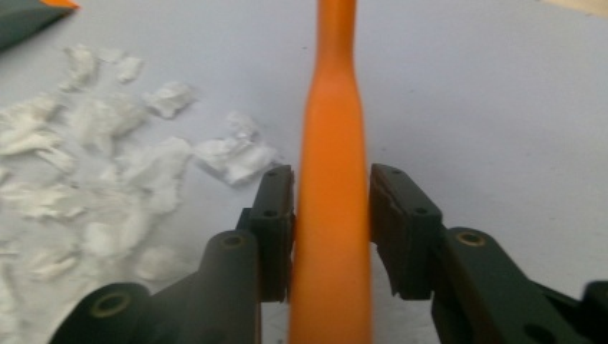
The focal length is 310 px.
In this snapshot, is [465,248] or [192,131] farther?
[192,131]

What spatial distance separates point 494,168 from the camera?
6.79 inches

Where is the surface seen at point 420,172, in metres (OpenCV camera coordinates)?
(0.065, 0.001, 0.173)

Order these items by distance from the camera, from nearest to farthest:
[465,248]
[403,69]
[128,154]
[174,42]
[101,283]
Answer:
[465,248]
[101,283]
[128,154]
[403,69]
[174,42]

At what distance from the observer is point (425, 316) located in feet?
0.460

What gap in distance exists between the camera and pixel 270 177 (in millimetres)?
99

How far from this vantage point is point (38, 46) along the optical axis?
0.234m

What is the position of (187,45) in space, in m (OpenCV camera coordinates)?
(-0.085, -0.093, 0.228)

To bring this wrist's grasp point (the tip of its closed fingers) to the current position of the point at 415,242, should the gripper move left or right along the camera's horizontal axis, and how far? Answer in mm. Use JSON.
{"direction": "right", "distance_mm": 17}

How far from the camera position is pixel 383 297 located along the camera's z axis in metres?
0.145

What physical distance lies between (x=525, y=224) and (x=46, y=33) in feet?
1.149

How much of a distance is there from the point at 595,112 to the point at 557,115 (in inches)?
0.91

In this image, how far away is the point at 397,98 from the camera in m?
0.198

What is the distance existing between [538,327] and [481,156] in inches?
5.93

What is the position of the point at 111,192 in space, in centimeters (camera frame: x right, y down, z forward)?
(-10.8, 1.2, 17.3)

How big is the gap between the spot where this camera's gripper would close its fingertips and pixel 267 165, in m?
0.074

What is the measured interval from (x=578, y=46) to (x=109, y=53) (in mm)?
331

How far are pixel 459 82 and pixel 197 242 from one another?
18.7 centimetres

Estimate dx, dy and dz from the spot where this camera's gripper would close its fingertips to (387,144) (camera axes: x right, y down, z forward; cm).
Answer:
(4.1, -2.3, 7.0)

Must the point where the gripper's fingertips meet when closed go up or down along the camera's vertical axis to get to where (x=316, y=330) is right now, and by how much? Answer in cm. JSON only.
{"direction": "down", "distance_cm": 3.0}

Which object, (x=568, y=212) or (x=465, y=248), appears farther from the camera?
(x=568, y=212)

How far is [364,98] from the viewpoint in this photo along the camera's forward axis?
0.199m

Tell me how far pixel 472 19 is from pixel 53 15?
1.048 ft

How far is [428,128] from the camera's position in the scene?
18.6 centimetres

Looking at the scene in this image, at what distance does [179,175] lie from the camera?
0.177 m

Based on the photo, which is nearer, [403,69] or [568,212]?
[568,212]

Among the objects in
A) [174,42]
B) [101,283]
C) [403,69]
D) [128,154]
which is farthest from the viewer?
[174,42]
